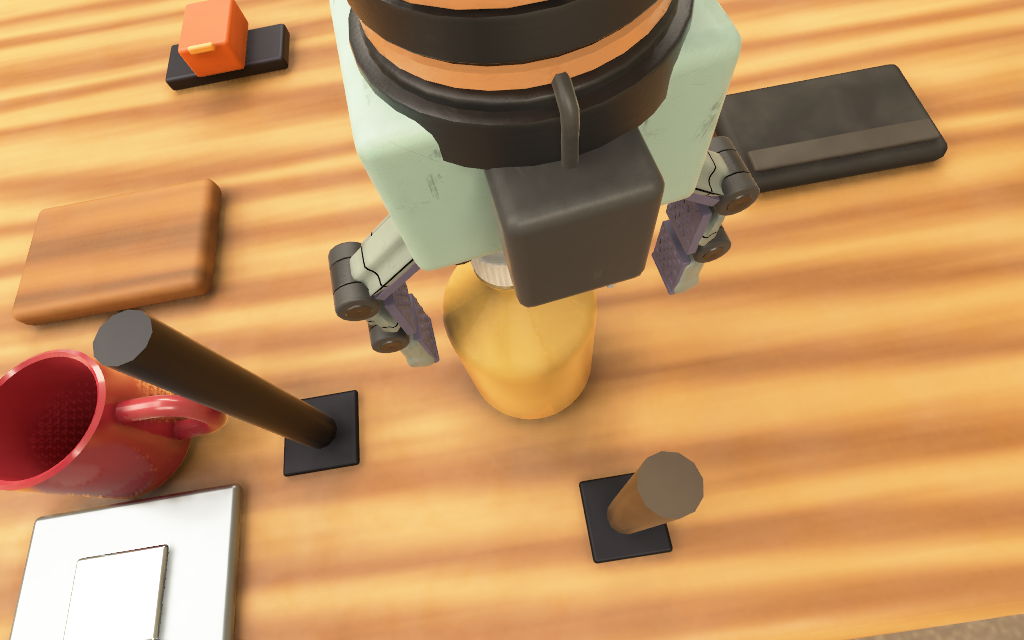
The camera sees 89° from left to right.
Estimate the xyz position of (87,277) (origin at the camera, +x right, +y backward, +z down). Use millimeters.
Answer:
(-280, -347, -28)

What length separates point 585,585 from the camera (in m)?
0.260

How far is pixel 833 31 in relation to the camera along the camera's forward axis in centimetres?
38.9

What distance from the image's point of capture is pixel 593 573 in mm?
262

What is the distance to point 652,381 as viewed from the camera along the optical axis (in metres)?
0.298

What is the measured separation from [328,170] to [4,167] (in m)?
0.276

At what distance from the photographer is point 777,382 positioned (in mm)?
290

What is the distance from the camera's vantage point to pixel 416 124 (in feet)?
0.322

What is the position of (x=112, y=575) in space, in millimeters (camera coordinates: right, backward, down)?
(-208, -274, 133)

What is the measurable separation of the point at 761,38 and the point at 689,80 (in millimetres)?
366

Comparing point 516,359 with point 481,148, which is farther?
point 516,359

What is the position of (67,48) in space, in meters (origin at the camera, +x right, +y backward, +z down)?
(-0.403, -0.476, -0.246)

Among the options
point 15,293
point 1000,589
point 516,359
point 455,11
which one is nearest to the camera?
point 455,11

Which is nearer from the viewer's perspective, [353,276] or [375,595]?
[353,276]

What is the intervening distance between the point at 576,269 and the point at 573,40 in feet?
0.153

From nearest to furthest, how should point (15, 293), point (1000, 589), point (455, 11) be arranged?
point (455, 11)
point (1000, 589)
point (15, 293)

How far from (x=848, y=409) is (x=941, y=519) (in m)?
0.062

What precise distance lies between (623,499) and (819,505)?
144mm

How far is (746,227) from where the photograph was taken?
13.03 inches

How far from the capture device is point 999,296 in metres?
0.297

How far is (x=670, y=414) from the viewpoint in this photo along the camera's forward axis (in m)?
0.289

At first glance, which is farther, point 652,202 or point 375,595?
point 375,595

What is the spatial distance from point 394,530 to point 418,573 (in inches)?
0.99
